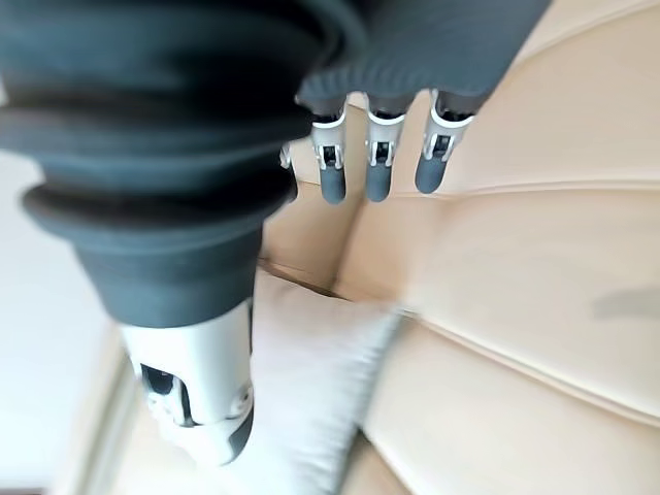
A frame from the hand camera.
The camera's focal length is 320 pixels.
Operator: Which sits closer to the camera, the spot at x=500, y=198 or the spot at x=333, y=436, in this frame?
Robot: the spot at x=500, y=198
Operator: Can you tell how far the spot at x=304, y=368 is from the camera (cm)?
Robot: approx. 48.9cm
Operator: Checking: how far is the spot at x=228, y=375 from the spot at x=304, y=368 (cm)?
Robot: approx. 43.4cm
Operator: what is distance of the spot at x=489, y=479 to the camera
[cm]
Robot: approx. 32.2cm
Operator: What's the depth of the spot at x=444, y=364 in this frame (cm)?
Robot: approx. 39.6cm
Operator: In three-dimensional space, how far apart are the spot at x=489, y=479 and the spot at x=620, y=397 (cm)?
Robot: approx. 14.3cm
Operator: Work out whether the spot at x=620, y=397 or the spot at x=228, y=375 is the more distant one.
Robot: the spot at x=620, y=397
